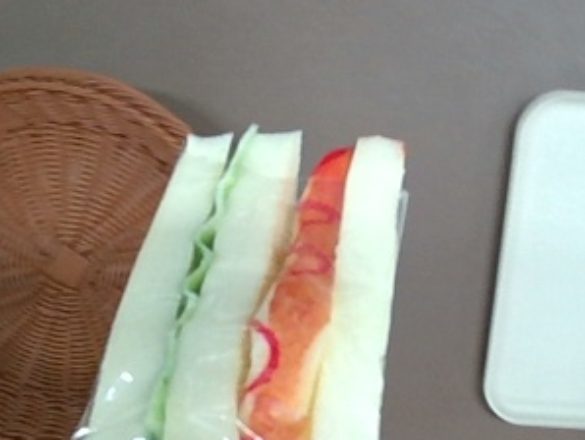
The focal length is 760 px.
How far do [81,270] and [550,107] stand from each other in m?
0.382

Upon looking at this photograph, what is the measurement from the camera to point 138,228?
0.591 m

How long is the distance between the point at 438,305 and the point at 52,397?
322 millimetres

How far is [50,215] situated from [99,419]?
1.642 ft

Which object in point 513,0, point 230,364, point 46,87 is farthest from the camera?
point 513,0

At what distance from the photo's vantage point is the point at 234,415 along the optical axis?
0.114m

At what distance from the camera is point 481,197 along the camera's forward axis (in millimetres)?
599

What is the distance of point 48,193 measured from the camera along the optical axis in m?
0.590

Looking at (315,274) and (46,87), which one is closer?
(315,274)

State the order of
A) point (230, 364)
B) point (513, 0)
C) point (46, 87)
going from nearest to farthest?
point (230, 364)
point (46, 87)
point (513, 0)

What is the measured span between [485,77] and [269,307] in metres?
0.497

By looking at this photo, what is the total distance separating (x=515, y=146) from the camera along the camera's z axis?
0.590 metres

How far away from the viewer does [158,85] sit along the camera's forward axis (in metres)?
0.592

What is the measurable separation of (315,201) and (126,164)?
45.7 centimetres

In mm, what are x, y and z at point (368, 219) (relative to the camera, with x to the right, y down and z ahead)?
(14, 0, 145)

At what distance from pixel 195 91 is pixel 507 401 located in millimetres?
354

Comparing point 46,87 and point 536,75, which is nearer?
point 46,87

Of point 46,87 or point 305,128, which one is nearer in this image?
point 46,87

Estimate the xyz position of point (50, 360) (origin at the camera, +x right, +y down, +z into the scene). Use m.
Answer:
(-0.195, 0.114, 0.610)

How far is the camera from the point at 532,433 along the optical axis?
2.047ft

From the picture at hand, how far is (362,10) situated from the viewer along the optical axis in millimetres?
582

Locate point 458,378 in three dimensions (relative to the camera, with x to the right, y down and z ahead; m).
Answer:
(0.138, 0.131, 0.619)

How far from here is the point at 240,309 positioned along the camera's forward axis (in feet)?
0.423
